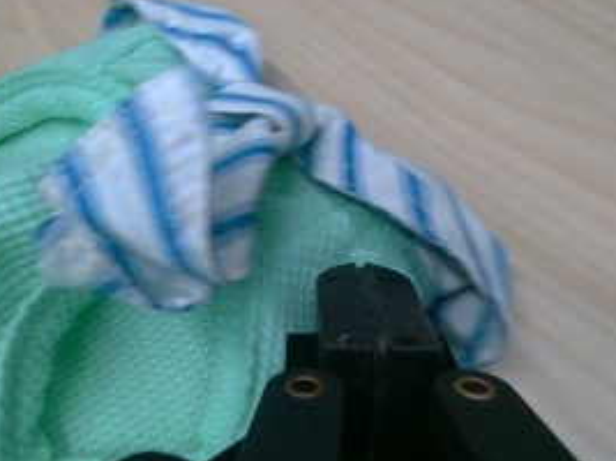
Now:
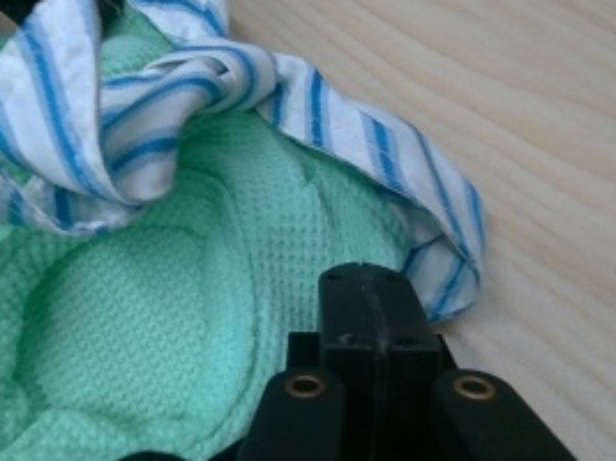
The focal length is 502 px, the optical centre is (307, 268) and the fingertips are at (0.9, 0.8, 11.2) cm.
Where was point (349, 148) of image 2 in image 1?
[383, 195]
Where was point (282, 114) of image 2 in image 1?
[314, 160]
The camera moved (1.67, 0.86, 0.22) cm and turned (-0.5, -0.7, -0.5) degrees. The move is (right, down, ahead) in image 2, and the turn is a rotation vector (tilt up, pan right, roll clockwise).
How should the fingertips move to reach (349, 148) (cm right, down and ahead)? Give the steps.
Match in image 1: (383, 195)
Lens distortion: small
Without the rotation = (383, 195) rotated by (0.5, 0.7, 0.5) degrees = (390, 191)
Disparity in y = 191 - 148 = 43 px
Pixels from centre = 191 - 268 = -77 px
Depth = (focal length * move down - pixels from centre * move ahead) / disparity = (502 * 0.86 - (-77) * 0.22) / 43 = (431.72 - (-16.94)) / 43 = 448.66 / 43 = 10.4 cm
Right of the camera = (x - centre x) * depth / focal length = (349 - 307) * 10.4 / 502 = 0.9 cm
Down from the camera = (y - centre y) * depth / focal length = (148 - 268) * 10.4 / 502 = -2.5 cm
From the fingertips = (right, down, depth) - fingertips = (0.9, -2.5, 10.4) - (0.9, 0.8, 11.2) = (0.0, -3.3, -0.8) cm
Is that point where the fingertips would close? no
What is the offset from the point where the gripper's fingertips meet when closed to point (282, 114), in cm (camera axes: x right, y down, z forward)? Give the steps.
Match in image 1: (314, 160)
Lens distortion: small
Without the rotation = (314, 160) rotated by (0.5, 0.7, 0.5) degrees = (321, 155)
Disparity in y = 155 - 114 = 41 px
Pixels from centre = 155 - 268 = -113 px
Depth = (focal length * move down - pixels from centre * move ahead) / disparity = (502 * 0.86 - (-113) * 0.22) / 41 = (431.72 - (-24.86)) / 41 = 456.58 / 41 = 11.1 cm
Right of the camera = (x - centre x) * depth / focal length = (282 - 307) * 11.1 / 502 = -0.6 cm
Down from the camera = (y - centre y) * depth / focal length = (114 - 268) * 11.1 / 502 = -3.4 cm
From the fingertips = (right, down, depth) - fingertips = (-0.6, -3.4, 11.1) - (0.9, 0.8, 11.2) = (-1.5, -4.2, -0.1) cm
Is that point where the fingertips would close? no
